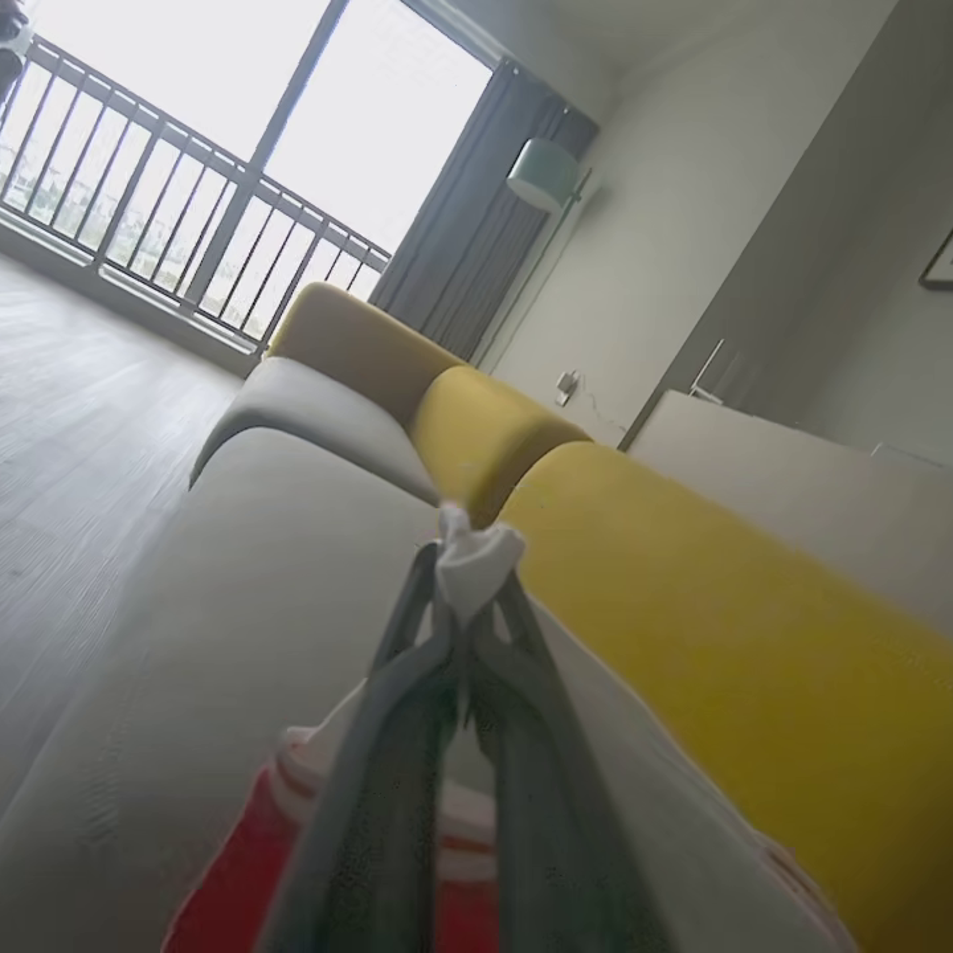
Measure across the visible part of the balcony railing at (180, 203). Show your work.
Physical size ≈ 81.2 cm
Endpoints: (133, 282), (216, 145)
Size in the image = √((216 - 133)² + (282 - 145)²) = 160 px
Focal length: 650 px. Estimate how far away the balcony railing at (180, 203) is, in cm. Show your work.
Depth = focal length · physical size / size in the image = 650 · 81.2 / 160 = 329.9 cm
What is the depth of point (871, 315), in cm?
158.0
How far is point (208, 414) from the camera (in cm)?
253.0
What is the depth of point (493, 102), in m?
3.278
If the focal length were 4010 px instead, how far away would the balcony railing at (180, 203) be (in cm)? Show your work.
Depth = focal length · physical size / size in the image = 4010 · 81.2 / 160 = 2035.1 cm
